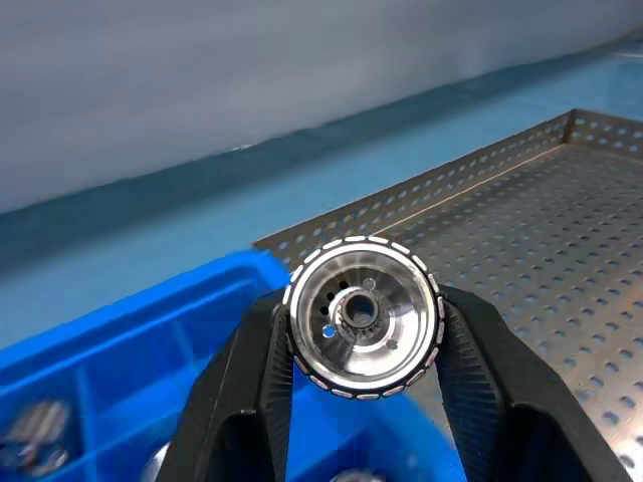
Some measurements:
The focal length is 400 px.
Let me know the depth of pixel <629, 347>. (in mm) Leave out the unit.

241

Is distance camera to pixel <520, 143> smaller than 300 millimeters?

No.

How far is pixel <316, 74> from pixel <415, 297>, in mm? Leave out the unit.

487

